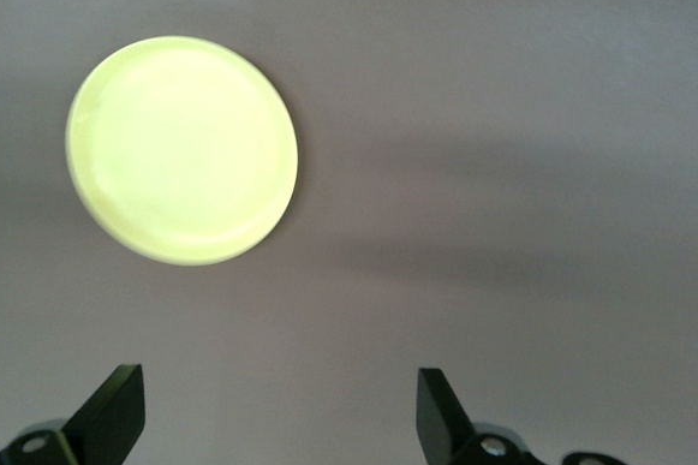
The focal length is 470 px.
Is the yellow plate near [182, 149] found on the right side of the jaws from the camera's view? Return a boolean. false
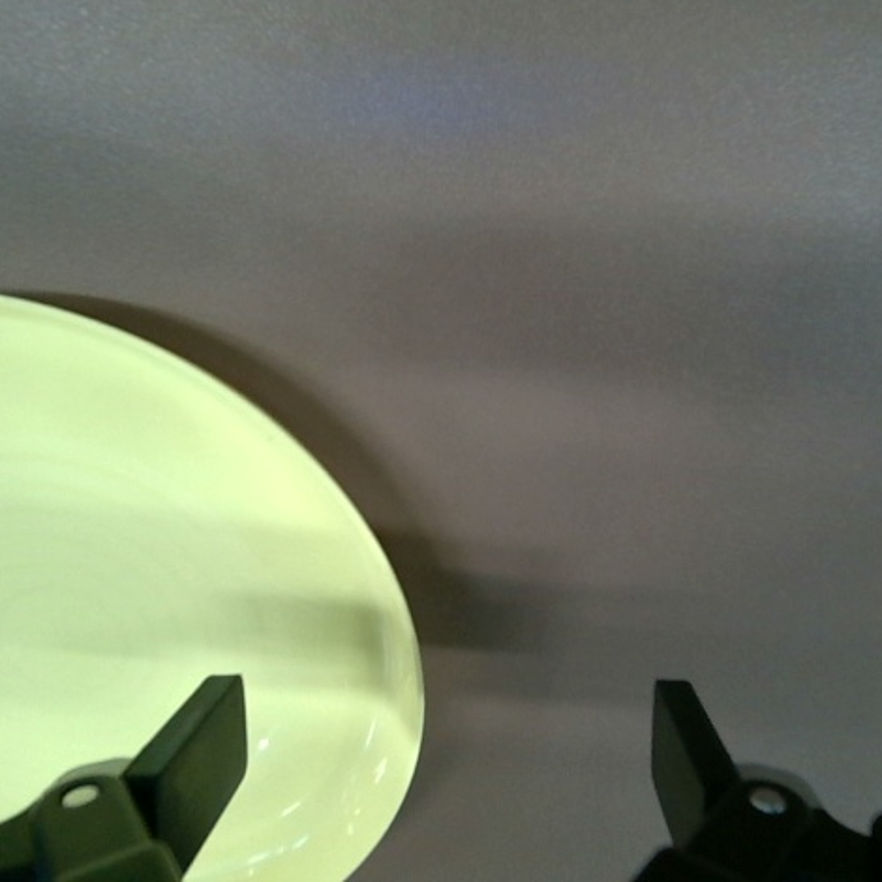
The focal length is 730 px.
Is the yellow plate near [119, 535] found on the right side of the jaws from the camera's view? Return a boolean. false
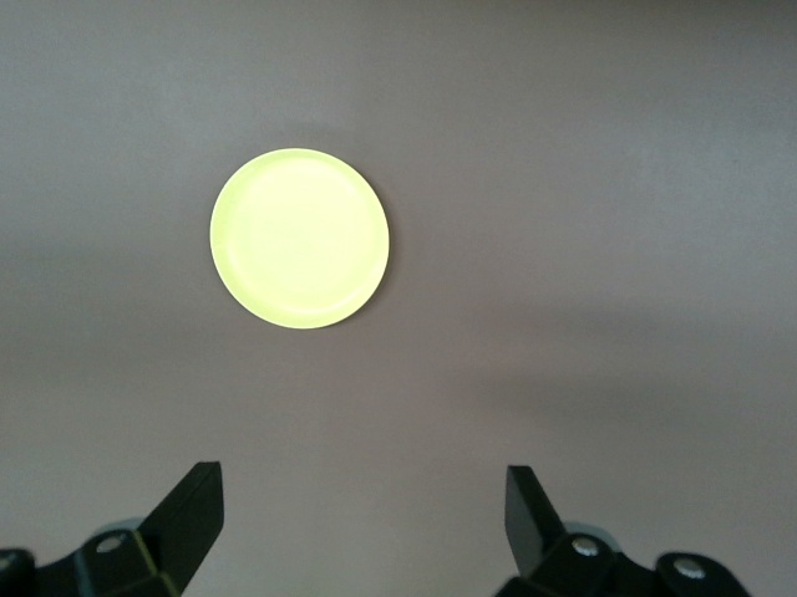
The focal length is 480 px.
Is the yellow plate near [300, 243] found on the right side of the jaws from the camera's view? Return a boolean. false
